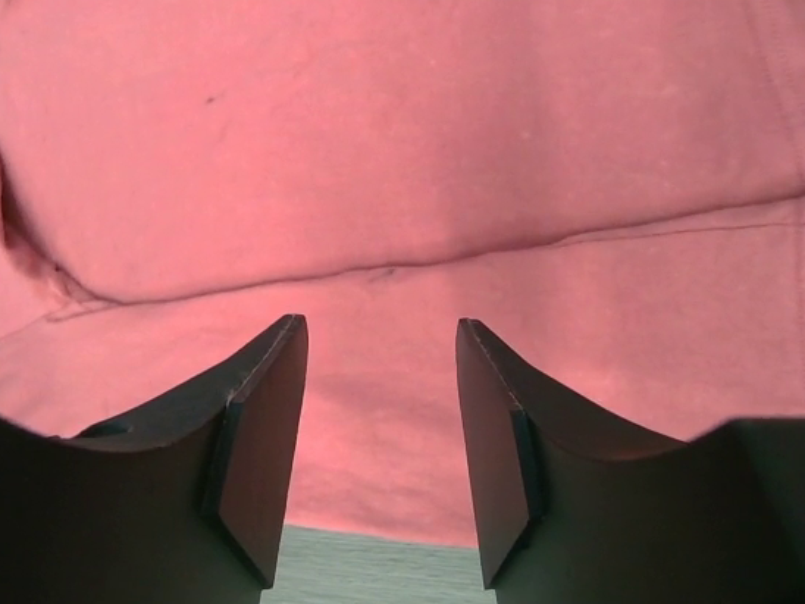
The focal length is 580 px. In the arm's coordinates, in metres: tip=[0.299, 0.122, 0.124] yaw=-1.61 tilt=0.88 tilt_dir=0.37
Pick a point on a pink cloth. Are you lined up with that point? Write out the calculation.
Pink cloth: pixel (560, 127)
Where the gripper would land if lowered vertically: (493, 281)
Gap right in the picture ~ 0.026 m
Gap up in the picture ~ 0.064 m
Picture right, in the arm's axes = (cos(yaw), sin(yaw)) = (cos(-1.61), sin(-1.61)) = (-0.039, -0.999)
Picture up, in the arm's axes = (-sin(yaw), cos(yaw)) = (0.999, -0.039)
Move = gap right * picture right + gap up * picture up = 0.026 * (-0.039, -0.999) + 0.064 * (0.999, -0.039) = (0.063, -0.028) m
Target = tip + move = (0.299, 0.122) + (0.063, -0.028) = (0.362, 0.094) m
Length of the move = sqrt(0.063**2 + (-0.028)**2) = 0.069 m
Lined up (within 0.02 m)? 0.069 >= 0.02, so no
